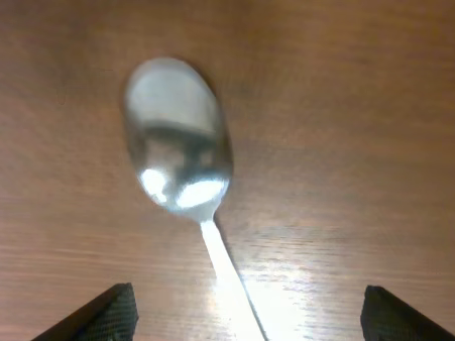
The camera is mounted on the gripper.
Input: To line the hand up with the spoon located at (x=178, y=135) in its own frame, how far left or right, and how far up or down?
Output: left by 2.8 cm; up by 3.2 cm
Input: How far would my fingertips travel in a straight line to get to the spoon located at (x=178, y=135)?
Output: 7.1 cm
